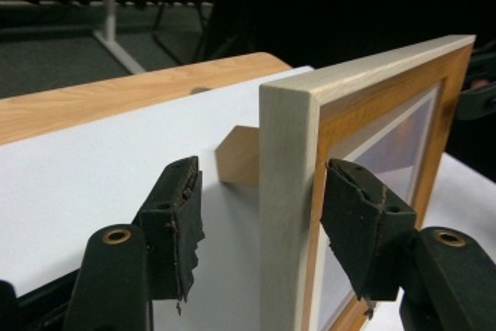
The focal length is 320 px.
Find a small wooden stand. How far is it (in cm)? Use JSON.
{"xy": [239, 155], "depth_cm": 32.8}
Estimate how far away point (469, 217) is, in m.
0.400
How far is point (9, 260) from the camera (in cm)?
21.4
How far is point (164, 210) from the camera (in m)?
0.075
